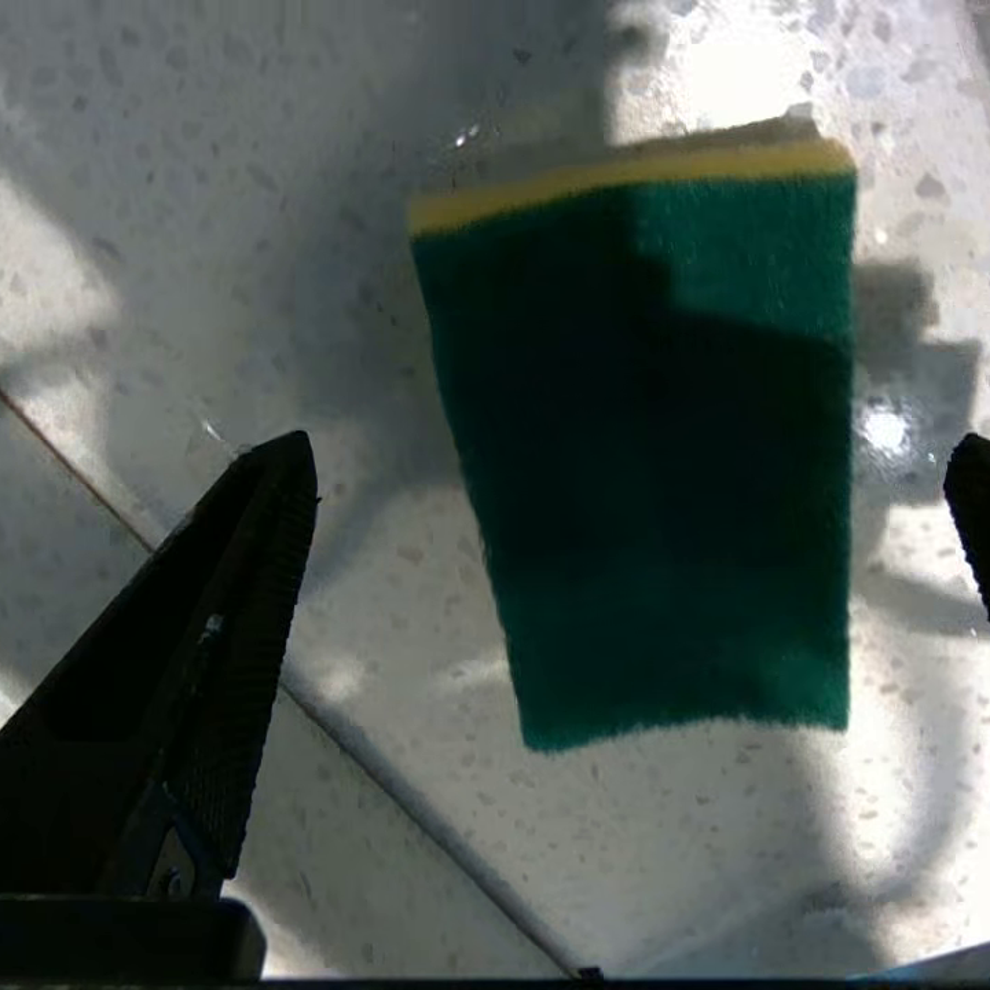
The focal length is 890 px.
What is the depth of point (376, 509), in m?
0.152
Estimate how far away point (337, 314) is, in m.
0.135
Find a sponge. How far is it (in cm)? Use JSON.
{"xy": [651, 453], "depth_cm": 13.0}
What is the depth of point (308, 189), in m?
0.125
